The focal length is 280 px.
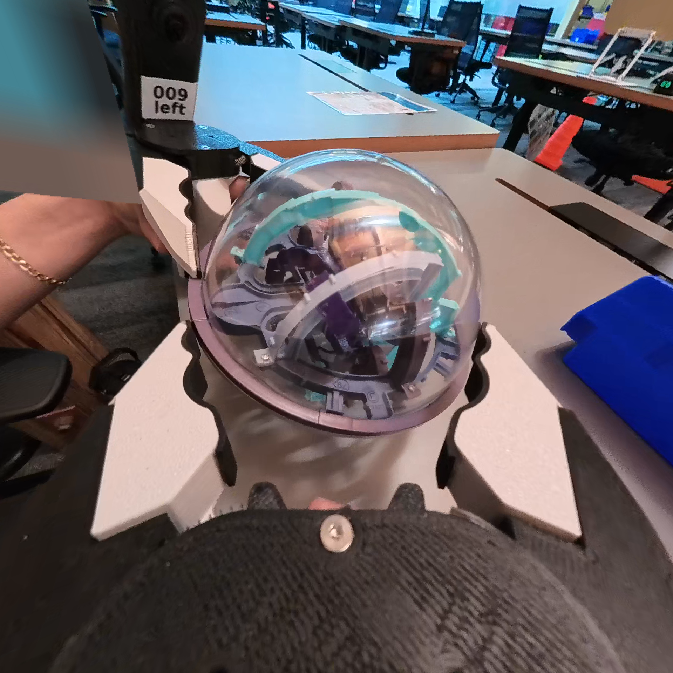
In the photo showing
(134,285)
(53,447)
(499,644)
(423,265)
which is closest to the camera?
(499,644)

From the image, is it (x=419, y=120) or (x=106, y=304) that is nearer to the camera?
(x=419, y=120)

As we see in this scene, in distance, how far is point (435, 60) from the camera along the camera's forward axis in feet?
8.994

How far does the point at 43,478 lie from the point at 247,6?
6.155 meters

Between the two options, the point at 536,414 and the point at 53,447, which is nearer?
the point at 536,414

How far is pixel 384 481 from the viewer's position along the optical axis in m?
0.185

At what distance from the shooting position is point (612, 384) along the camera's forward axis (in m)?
0.231

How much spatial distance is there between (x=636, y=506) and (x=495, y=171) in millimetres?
695

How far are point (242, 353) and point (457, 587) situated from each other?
10.4 centimetres

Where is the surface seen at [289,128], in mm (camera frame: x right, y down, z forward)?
(-93, -405, 550)

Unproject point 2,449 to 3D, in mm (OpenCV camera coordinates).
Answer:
(-909, 308, 768)

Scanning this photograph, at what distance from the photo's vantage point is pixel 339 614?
0.041 m

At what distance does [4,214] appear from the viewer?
23.4 centimetres

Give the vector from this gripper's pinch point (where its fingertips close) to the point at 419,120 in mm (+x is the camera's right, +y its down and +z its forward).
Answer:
(199, -505, 527)

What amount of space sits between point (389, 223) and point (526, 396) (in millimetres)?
80

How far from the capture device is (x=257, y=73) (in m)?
0.878

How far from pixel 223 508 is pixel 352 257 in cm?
16.2

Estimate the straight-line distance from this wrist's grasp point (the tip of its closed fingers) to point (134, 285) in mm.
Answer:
1473

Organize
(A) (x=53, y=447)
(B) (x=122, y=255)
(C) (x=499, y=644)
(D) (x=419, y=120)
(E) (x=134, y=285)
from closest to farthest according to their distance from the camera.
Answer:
1. (C) (x=499, y=644)
2. (D) (x=419, y=120)
3. (A) (x=53, y=447)
4. (E) (x=134, y=285)
5. (B) (x=122, y=255)

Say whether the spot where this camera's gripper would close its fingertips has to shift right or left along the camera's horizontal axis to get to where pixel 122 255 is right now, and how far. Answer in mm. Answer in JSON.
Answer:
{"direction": "left", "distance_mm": 1065}

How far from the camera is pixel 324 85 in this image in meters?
0.842

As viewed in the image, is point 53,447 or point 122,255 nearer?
point 53,447

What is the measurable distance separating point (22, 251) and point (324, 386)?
304mm

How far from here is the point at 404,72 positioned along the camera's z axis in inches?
116.04

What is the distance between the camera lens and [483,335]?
112 mm

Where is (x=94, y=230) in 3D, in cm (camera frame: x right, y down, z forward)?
(-22.0, -9.6, 25.7)

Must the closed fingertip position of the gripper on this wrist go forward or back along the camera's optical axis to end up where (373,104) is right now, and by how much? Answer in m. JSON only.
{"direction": "forward", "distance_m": 0.587}
